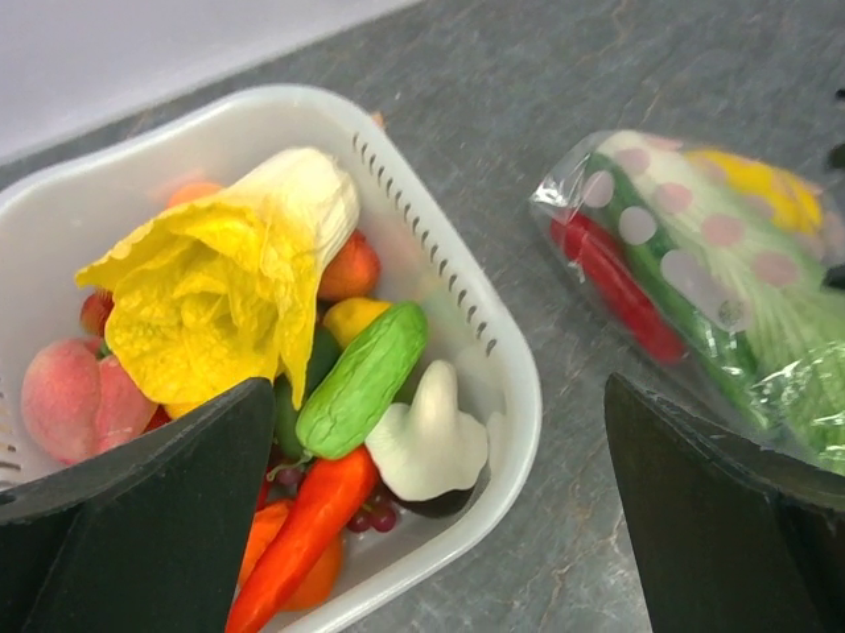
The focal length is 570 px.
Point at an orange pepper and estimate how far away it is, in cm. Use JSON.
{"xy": [317, 586], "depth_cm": 35.7}
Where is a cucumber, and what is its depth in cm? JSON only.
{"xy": [351, 398], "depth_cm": 34.3}
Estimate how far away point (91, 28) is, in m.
0.543
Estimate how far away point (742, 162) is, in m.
0.412
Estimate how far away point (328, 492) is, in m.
0.348
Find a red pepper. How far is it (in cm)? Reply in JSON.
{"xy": [581, 238], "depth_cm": 41.3}
